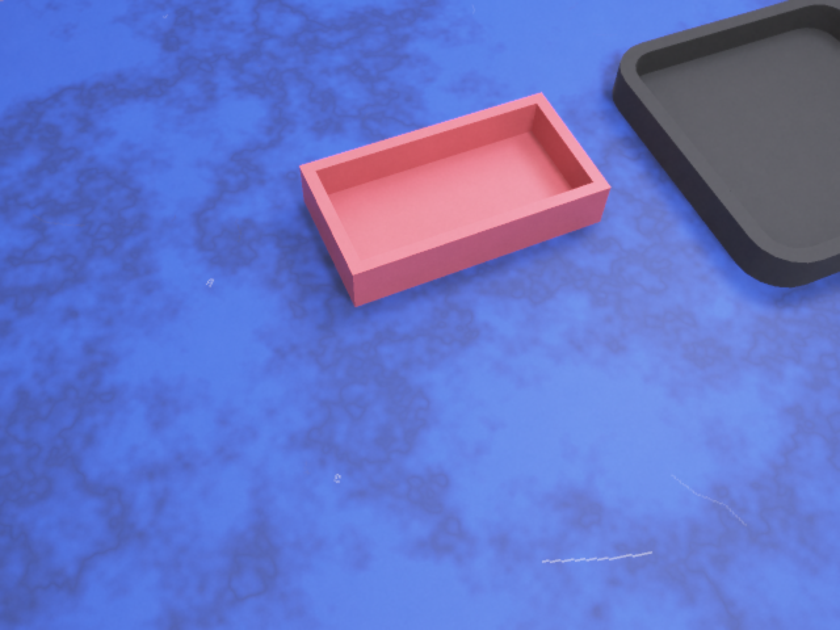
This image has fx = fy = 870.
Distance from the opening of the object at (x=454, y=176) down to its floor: 0.6 inches
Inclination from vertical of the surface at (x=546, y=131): 1°
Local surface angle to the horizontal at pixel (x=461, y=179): 0°
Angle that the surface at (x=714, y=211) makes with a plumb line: 0°
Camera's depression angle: 57°
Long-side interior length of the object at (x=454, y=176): 3.8 inches
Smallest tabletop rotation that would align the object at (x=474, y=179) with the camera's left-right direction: 24°
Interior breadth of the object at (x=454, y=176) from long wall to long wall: 1.8 inches
